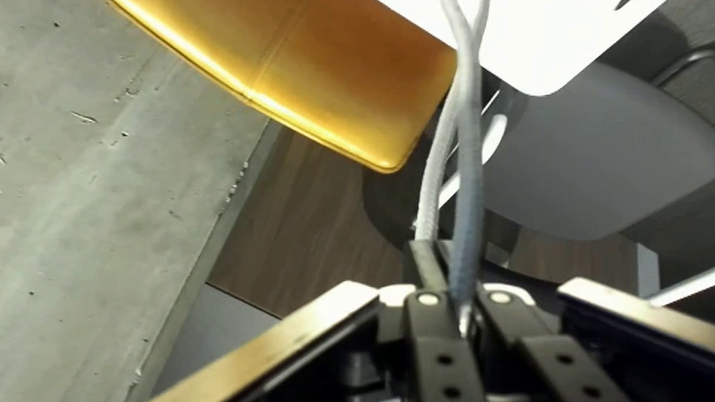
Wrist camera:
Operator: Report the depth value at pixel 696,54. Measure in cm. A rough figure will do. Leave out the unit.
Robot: 137
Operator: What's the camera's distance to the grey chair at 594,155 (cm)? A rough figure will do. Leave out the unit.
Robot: 115
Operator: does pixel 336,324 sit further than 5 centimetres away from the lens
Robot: yes
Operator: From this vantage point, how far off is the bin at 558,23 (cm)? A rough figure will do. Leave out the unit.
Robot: 62
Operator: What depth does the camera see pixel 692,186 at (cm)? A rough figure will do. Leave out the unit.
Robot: 114
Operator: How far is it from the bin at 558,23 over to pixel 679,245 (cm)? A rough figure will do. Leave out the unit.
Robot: 148
